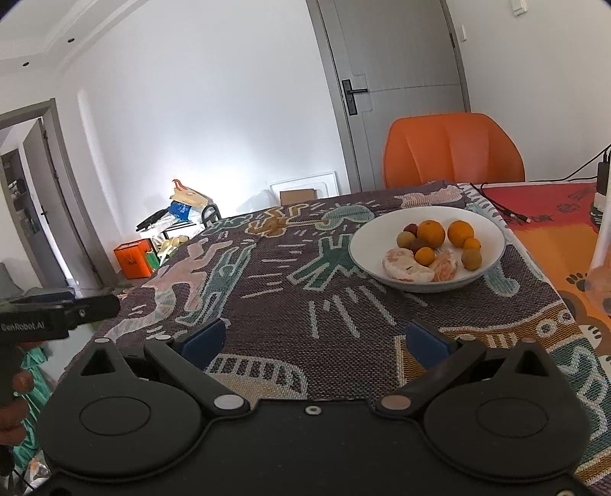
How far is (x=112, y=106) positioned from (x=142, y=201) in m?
0.940

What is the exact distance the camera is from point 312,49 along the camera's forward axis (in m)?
1.461

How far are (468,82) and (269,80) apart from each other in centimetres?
128.2

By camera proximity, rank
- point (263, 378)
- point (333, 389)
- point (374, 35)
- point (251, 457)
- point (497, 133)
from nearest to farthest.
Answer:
point (251, 457), point (333, 389), point (263, 378), point (497, 133), point (374, 35)

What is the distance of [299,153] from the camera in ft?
5.971

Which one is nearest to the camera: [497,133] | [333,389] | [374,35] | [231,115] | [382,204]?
[333,389]

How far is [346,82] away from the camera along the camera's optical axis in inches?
60.71

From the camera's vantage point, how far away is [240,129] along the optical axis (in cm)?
179.0

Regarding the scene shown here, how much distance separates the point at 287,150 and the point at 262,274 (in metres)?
1.560

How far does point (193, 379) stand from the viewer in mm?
64

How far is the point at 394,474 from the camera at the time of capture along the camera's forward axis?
3.6 centimetres

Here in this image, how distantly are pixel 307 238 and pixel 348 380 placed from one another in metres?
0.318

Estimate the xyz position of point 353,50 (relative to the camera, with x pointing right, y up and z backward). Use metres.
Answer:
(0.245, 1.247, -1.433)

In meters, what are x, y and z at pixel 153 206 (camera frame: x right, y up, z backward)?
(-1.397, 0.402, -2.188)

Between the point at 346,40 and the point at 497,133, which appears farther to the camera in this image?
the point at 346,40

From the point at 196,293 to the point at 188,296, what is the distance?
15 mm

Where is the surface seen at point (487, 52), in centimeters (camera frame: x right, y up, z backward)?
(88.9, 102.4, -98.1)

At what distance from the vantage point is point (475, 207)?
0.433 m

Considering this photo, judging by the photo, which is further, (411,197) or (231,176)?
(231,176)

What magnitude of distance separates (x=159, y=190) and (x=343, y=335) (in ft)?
7.656

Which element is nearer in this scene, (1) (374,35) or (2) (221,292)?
(2) (221,292)

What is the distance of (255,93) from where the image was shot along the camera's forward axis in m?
1.654

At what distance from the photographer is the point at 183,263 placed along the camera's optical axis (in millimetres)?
546
